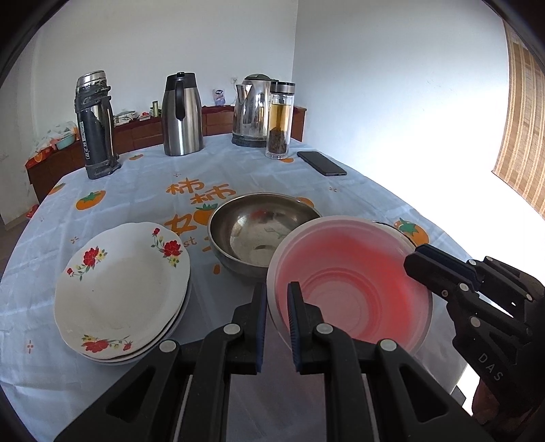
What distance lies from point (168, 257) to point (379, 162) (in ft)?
5.903

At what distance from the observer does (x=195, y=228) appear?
29.2cm

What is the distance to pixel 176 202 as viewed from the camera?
347 millimetres

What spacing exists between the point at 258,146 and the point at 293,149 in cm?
11.2

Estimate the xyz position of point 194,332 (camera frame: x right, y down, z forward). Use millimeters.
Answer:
(-77, 95, 176)

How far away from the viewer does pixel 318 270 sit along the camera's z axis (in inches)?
6.49

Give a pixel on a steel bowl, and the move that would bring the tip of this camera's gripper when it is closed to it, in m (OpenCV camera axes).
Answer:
[259, 231], offset (-0.018, -0.038, 0.118)

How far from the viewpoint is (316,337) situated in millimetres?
73

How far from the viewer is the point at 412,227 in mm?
345

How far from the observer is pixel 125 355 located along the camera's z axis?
0.361 feet

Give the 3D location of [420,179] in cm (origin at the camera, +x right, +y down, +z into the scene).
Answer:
(107.5, -40.9, 123.4)

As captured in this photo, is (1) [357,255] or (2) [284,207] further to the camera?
(2) [284,207]

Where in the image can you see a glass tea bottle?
(281, 122)

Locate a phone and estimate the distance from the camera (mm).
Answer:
(322, 163), 532 mm

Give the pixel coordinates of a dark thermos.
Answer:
(95, 126)

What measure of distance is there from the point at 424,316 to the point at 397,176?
1671 millimetres

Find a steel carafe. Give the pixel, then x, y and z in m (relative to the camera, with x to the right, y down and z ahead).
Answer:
(182, 116), at (-0.245, -0.315, 0.454)

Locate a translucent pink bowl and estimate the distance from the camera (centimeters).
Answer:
(347,272), 16.5 centimeters

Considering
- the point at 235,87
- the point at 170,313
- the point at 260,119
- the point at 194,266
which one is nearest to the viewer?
the point at 170,313

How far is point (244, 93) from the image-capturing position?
0.533 meters

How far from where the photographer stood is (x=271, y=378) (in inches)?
5.89

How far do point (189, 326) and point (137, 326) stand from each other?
5.7cm

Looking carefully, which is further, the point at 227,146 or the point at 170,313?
the point at 227,146
